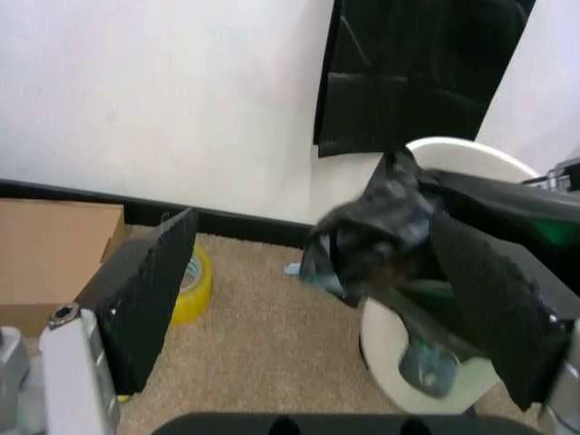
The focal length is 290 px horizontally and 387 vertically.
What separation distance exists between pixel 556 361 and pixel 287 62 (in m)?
0.514

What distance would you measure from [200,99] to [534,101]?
25.51 inches

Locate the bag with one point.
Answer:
[381, 226]

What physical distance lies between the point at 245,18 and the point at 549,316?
513 mm

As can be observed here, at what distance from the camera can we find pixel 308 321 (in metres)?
0.581

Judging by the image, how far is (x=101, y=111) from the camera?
0.539m

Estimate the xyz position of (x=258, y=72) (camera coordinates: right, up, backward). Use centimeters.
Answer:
(-5.6, 20.0, -52.6)

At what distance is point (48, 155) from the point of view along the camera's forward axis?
0.572 m

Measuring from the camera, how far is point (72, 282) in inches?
18.07

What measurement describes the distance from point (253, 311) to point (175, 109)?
0.324m

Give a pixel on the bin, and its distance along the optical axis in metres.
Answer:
[462, 154], 0.414 metres

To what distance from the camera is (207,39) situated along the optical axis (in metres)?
0.496

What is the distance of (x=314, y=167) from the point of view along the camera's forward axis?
618 millimetres

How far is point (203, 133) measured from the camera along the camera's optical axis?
0.570 meters

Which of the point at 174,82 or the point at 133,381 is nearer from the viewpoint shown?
the point at 133,381

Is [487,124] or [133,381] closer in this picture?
[133,381]

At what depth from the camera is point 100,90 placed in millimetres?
522

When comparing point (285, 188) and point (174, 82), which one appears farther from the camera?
point (285, 188)

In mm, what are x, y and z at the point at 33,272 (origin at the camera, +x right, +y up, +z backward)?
(-405, -59, -456)
